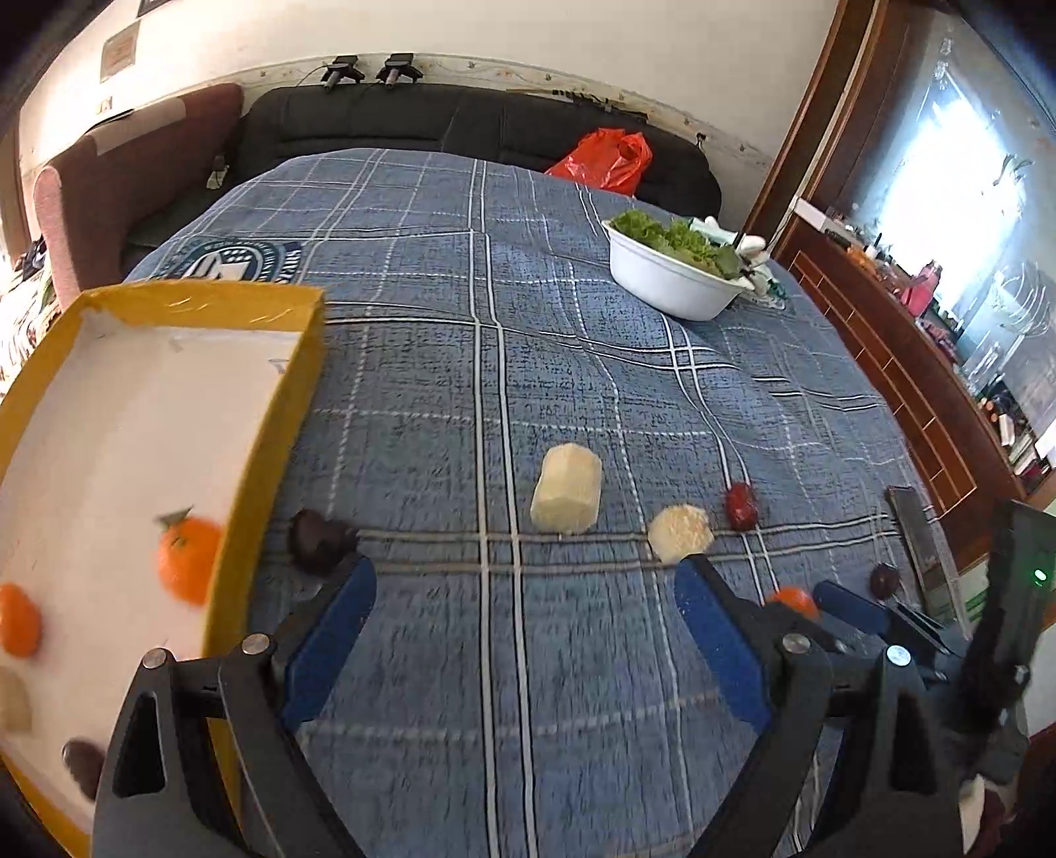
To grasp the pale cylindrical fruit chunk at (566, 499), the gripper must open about 2.9 cm.
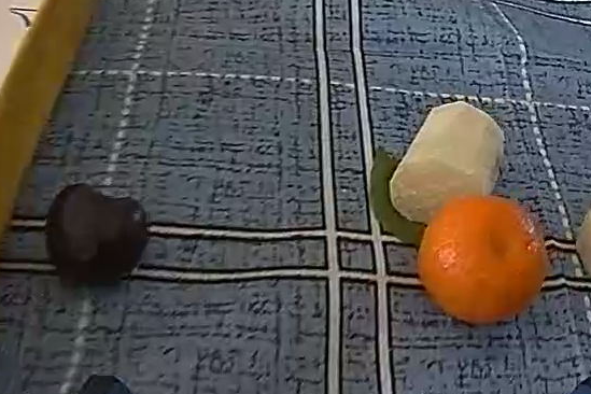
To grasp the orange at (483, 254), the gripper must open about 3.6 cm.
